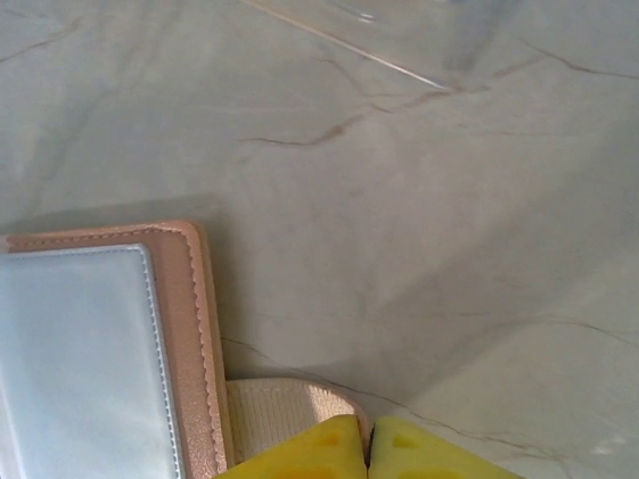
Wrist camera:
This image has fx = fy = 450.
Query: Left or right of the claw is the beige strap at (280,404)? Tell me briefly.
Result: The beige strap at (280,404) is positioned to the gripper's left.
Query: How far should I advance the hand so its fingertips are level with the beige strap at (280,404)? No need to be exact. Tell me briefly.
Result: The approach depth from the fingertips to the beige strap at (280,404) is about 2 cm.
